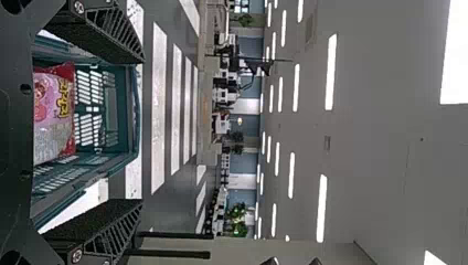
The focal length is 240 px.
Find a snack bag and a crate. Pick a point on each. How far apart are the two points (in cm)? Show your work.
Snack bag: pixel (54, 78), depth ≈ 39.9 cm
Crate: pixel (106, 95), depth ≈ 48.7 cm
Offset across the image ≈ 4.3 cm
Depth offset = 48.7 - 39.9 = 8.8 cm
Straight-line distance = √(offset across the image² + depth offset²) = √(4.3² + 8.8²) = 9.8 cm
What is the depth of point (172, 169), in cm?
418.1
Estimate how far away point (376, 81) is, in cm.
274.0
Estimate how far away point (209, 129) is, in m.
7.40
